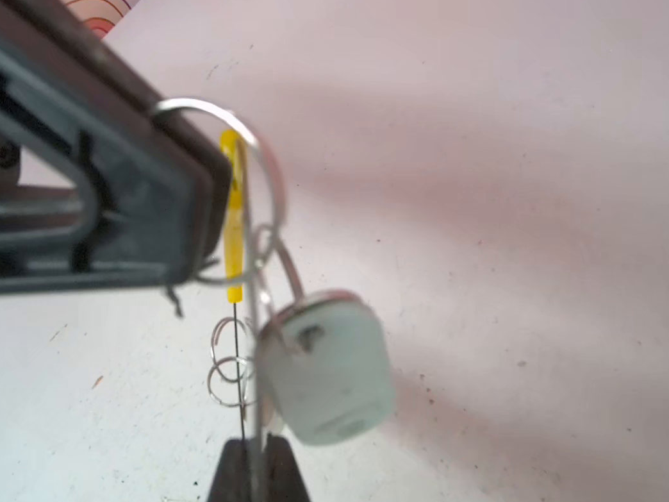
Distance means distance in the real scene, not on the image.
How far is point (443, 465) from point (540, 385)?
54 mm

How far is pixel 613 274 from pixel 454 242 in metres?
0.069

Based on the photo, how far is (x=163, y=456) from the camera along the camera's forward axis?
0.781ft

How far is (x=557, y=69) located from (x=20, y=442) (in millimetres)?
427

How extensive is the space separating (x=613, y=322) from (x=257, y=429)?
189mm

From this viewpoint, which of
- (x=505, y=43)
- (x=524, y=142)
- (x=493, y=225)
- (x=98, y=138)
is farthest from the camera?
(x=505, y=43)

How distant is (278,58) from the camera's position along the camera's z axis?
41.6 cm

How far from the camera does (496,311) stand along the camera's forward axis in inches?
9.28

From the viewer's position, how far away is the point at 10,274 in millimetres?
53

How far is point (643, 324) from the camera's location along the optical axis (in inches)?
8.60

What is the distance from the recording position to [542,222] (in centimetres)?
25.4

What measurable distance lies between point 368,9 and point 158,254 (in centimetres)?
42.4

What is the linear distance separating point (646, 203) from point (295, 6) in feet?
1.218

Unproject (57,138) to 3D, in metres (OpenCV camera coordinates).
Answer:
(-0.034, -0.013, 0.046)

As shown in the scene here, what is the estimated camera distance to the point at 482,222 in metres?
0.263

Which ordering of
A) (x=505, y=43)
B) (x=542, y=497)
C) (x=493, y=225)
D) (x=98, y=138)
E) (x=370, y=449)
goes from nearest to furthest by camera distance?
1. (x=98, y=138)
2. (x=542, y=497)
3. (x=370, y=449)
4. (x=493, y=225)
5. (x=505, y=43)

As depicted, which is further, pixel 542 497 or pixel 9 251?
pixel 542 497

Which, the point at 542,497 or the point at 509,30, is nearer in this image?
the point at 542,497

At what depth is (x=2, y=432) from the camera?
273mm

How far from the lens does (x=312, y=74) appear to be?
385 mm

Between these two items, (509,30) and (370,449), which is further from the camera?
(509,30)

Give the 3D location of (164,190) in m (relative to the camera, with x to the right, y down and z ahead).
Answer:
(-0.021, -0.007, 0.049)

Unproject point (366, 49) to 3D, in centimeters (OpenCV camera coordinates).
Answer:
(2.5, -16.8, 38.1)
